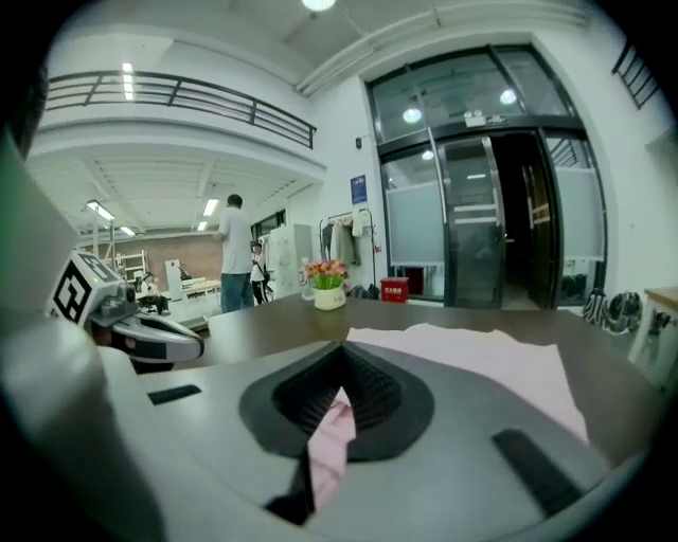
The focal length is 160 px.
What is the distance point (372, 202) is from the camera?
2.369 meters

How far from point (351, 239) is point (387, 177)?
131.0 cm

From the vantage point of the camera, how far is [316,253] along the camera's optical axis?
3293 mm

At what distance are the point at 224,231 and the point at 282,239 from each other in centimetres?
174.1

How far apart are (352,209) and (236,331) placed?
8.275ft

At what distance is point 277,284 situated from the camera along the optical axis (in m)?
3.615

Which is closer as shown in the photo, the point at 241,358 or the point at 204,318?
the point at 241,358

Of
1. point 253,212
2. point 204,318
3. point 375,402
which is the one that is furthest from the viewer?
point 253,212

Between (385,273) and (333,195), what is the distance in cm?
169.6

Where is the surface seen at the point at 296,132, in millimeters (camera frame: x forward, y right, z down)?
(2519, -883, -2596)

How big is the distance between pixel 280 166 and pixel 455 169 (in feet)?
8.528

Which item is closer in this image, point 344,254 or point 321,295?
point 321,295

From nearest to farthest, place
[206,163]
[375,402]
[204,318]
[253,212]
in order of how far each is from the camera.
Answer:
[375,402] → [204,318] → [206,163] → [253,212]

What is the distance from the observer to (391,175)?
2451mm

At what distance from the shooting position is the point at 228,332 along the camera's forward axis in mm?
417

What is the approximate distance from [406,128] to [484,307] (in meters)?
3.111

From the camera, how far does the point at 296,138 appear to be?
2.540 m

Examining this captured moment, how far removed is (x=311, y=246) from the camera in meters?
3.346

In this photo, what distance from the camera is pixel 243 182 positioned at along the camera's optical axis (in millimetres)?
2917

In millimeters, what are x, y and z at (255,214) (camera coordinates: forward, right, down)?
(5023, -2972, -1792)

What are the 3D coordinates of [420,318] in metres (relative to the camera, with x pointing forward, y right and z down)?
(0.450, 0.242, 0.161)

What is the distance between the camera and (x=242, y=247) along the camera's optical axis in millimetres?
1682

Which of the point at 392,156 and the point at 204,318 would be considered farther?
the point at 392,156
